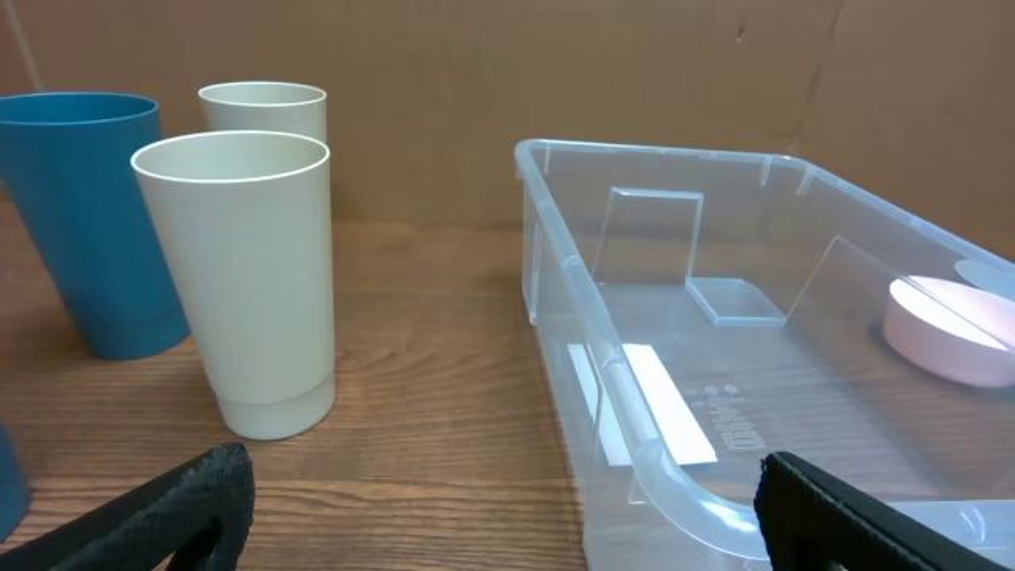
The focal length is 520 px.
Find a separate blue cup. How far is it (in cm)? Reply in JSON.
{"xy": [72, 134], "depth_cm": 27.8}
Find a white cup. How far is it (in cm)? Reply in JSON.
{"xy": [233, 183], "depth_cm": 22.3}
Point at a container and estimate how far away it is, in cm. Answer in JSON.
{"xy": [717, 260], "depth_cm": 51.4}
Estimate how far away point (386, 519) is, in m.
0.272
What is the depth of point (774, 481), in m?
0.090
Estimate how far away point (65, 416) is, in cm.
31.2
